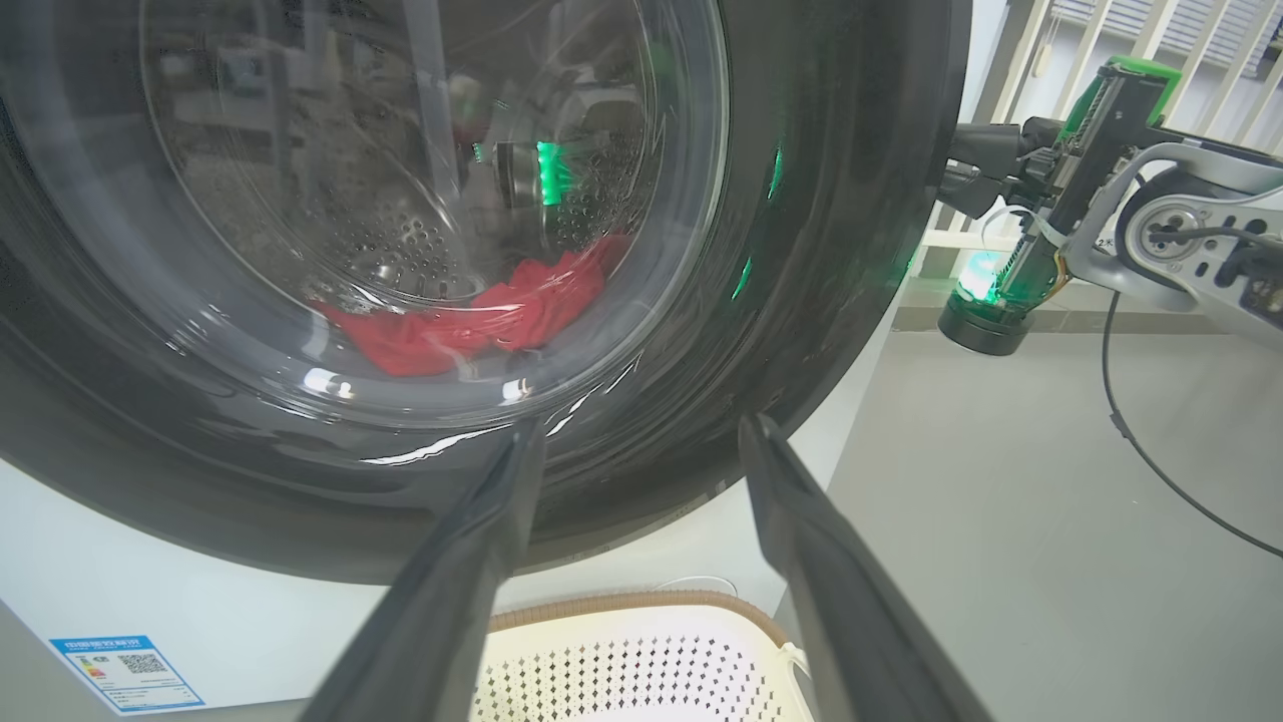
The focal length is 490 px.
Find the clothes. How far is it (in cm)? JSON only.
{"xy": [480, 321], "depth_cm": 33.3}
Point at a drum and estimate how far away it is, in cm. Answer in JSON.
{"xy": [400, 241], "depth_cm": 31.0}
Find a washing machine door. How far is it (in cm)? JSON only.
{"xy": [832, 251], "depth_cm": 25.0}
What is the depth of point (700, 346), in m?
0.288
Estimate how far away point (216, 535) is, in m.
0.265
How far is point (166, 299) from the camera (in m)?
0.240
